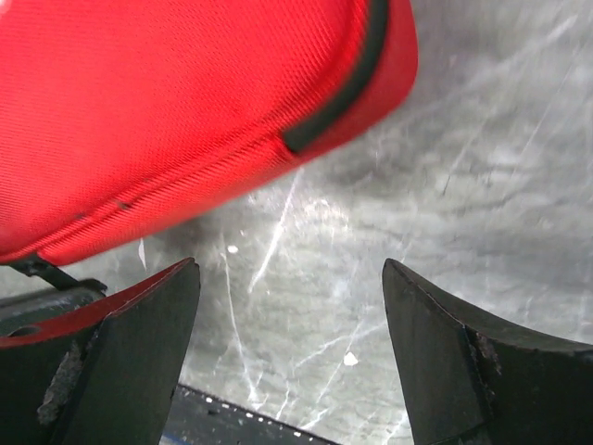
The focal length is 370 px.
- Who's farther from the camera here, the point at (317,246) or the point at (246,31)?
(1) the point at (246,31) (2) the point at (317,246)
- 2
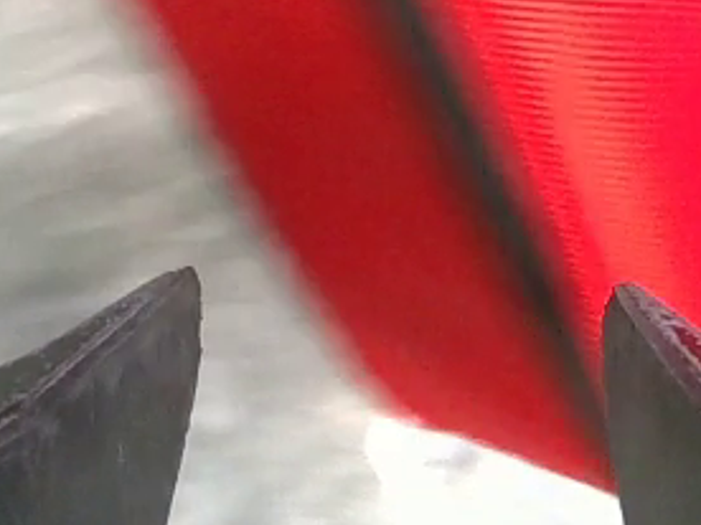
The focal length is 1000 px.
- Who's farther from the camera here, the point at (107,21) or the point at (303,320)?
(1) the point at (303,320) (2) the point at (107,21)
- 1
